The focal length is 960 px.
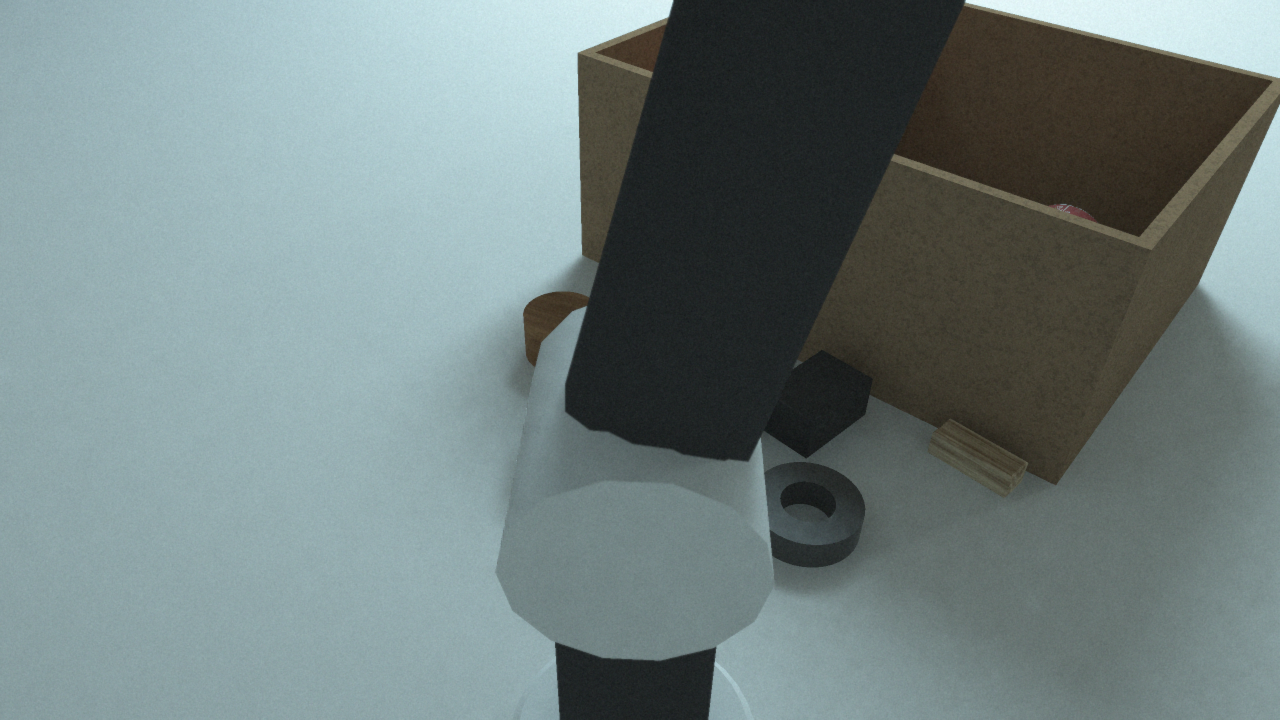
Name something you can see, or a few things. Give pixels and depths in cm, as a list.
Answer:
- block [977, 457]: 58.5 cm
- box [818, 403]: 60.1 cm

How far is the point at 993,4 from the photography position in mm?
1316

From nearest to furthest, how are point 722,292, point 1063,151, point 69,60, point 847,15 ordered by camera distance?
point 847,15 → point 722,292 → point 1063,151 → point 69,60

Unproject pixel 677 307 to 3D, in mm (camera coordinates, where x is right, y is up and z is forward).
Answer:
(10, 13, 244)

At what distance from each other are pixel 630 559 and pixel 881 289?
378 millimetres

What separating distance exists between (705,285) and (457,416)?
0.422 meters

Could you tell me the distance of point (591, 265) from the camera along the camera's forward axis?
2.562ft

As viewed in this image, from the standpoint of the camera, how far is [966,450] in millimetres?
590

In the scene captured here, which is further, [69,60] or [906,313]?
[69,60]

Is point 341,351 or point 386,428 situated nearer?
point 386,428

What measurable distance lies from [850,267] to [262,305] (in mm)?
437

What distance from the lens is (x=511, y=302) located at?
73.8 centimetres

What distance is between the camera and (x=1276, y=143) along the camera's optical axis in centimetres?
98.4

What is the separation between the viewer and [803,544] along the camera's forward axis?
52.8cm

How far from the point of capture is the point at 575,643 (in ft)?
1.011

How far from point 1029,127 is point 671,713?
2.054 ft

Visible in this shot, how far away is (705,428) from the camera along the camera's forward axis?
268 millimetres

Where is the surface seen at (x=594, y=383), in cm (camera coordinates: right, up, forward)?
(-1.3, -0.7, 27.5)
